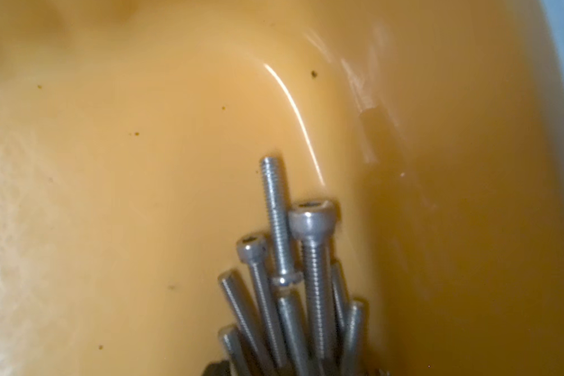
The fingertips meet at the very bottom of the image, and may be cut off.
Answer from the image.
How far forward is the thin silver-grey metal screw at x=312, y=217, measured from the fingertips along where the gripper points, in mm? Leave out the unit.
24
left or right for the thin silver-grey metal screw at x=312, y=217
right
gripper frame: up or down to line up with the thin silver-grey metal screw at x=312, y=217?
up
